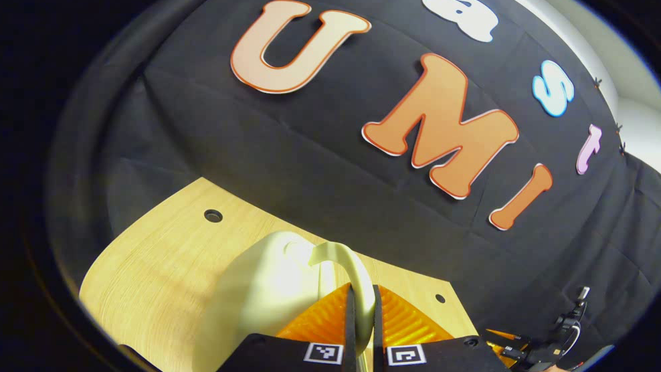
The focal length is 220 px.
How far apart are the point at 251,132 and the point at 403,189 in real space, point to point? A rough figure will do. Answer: 49 centimeters.
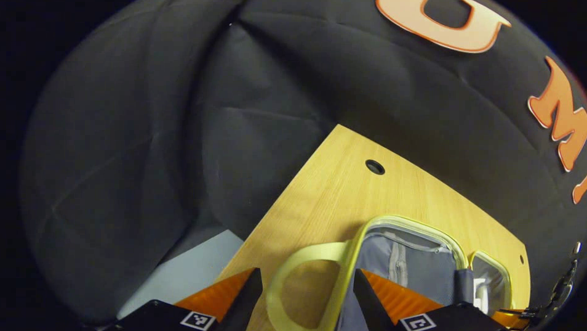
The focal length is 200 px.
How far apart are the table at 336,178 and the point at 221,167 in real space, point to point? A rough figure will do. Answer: 45 centimeters.
